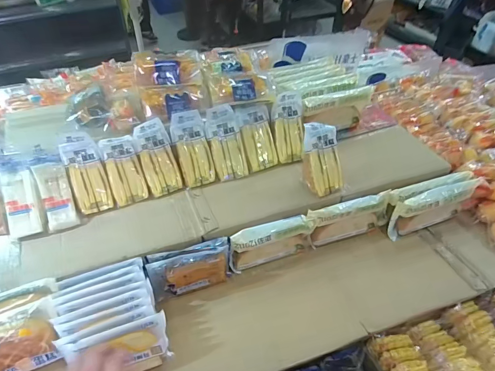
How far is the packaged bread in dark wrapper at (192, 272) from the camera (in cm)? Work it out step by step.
Edge pixels: (148, 279), (228, 265)
Real size ~ 14.6 cm
Size in pixels = sqrt((228 - 148)**2 + (279 - 265)**2) = 81 px
Focal length ~ 340 px
Distance from the camera = focal length * real size / size in pixels = 340 * 14.6 / 81 = 61.3 cm
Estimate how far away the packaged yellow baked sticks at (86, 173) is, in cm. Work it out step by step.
Edge pixels: (71, 133), (99, 212)
Real size ~ 15.7 cm
Size in pixels = sqrt((99 - 71)**2 + (212 - 133)**2) = 84 px
Distance from the camera = focal length * real size / size in pixels = 340 * 15.7 / 84 = 63.5 cm
